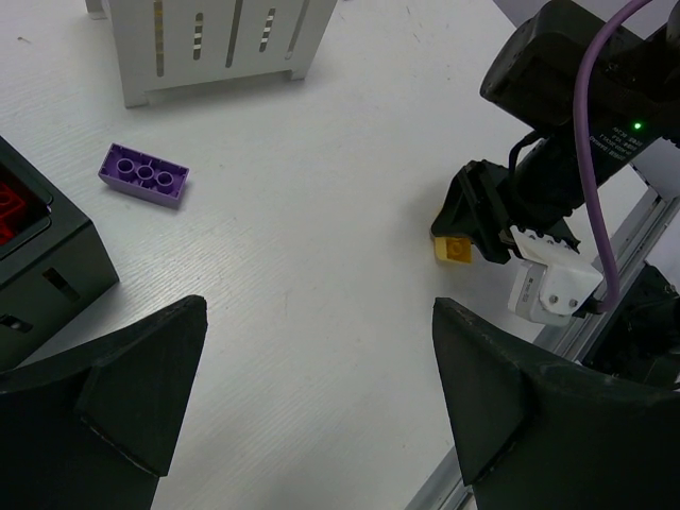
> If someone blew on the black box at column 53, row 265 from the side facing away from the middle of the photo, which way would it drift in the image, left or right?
right
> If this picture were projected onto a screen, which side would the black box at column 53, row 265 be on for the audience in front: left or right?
left
